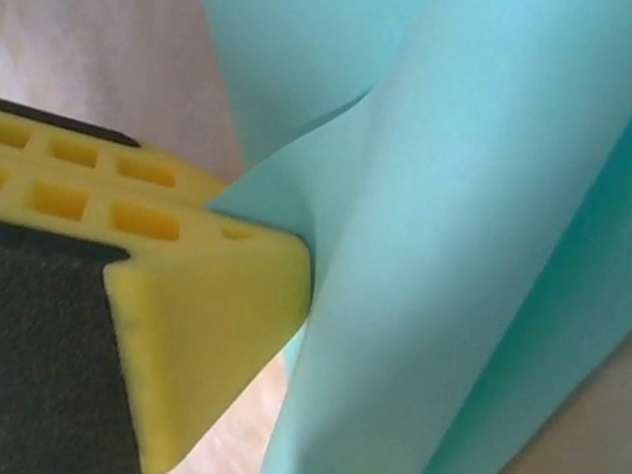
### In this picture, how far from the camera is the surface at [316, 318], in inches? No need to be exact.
Approximately 4 inches.

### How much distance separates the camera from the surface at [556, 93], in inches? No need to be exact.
Maybe 3 inches.

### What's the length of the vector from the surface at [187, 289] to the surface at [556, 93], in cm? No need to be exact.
About 5 centimeters, straight-line.

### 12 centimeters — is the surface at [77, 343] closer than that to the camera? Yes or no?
yes

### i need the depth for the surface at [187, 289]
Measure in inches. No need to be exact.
3 inches or so.

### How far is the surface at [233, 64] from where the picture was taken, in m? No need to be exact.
Estimated at 0.12 meters.

